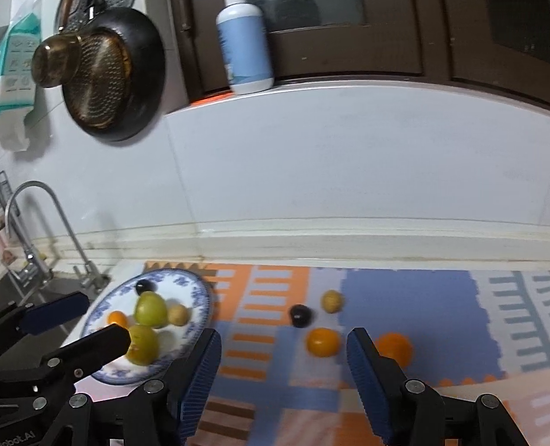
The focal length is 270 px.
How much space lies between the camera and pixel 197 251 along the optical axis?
18.11 inches

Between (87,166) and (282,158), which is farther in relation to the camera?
(87,166)

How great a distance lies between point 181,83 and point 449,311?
1.672 feet

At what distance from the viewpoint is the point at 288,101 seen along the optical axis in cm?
32.2

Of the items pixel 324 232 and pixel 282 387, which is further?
pixel 324 232

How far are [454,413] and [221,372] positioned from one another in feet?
0.839

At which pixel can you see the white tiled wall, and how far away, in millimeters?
(346, 167), 350 millimeters

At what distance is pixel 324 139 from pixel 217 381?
1.029 ft

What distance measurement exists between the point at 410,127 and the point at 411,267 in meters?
0.195

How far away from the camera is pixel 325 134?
0.333 meters

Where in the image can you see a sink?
(36, 291)

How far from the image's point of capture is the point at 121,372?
256 millimetres

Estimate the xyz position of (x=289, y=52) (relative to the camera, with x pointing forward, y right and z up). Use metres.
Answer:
(0.346, 0.018, 0.254)

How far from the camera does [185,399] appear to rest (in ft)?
0.221

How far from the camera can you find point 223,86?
39.0 centimetres

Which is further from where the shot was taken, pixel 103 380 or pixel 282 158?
pixel 282 158

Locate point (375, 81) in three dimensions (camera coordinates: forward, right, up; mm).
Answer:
(317, 131, 196)

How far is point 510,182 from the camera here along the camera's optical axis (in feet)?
0.941

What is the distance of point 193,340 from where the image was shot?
11.24 inches

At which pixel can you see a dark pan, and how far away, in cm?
(116, 74), 29.1 cm

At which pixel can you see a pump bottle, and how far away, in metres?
[244, 39], 0.295 metres
